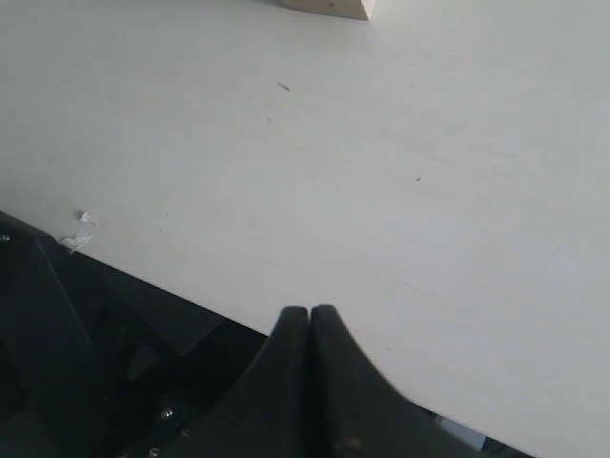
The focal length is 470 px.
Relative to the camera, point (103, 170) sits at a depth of 19 in.
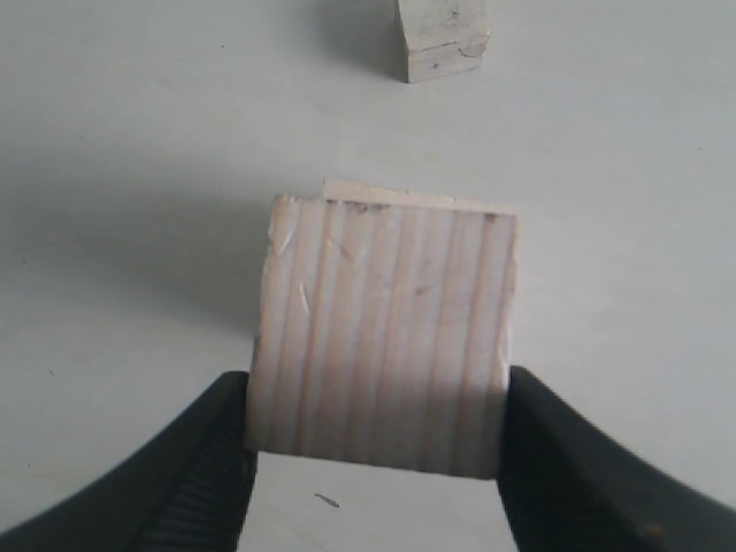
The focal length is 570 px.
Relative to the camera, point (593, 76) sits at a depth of 12 in.
